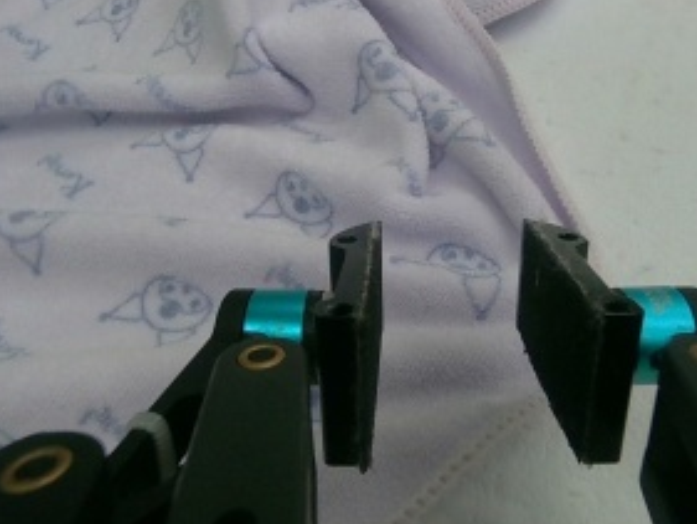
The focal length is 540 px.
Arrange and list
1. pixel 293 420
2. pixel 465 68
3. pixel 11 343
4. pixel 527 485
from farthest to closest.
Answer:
pixel 465 68
pixel 11 343
pixel 527 485
pixel 293 420

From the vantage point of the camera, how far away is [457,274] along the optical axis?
131 mm

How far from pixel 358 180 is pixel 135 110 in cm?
8.6

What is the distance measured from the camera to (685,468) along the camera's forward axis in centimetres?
6.2

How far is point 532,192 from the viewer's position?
0.468 ft

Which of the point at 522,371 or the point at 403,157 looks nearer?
the point at 522,371

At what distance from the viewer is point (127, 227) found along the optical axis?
159 mm

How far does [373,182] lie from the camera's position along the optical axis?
152 mm

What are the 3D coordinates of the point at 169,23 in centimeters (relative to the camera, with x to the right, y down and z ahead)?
(-6.7, -9.0, 20.6)

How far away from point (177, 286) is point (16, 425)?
0.045 meters

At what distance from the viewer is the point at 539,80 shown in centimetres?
18.9

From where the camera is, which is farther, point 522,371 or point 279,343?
point 522,371

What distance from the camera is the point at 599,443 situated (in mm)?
74

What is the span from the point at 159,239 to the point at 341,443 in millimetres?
97

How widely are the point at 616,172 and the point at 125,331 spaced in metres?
0.148

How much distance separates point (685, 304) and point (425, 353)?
2.42 inches

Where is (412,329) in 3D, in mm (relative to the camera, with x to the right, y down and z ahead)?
(15, 15, 125)

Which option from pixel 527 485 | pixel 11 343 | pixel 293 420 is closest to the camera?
pixel 293 420

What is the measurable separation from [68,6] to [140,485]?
22.9 centimetres

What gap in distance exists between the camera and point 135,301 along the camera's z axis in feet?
0.480

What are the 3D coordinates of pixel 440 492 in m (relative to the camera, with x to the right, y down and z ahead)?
(0.021, 0.051, 0.119)

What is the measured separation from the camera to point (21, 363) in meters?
0.136

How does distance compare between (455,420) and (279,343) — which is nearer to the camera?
(279,343)
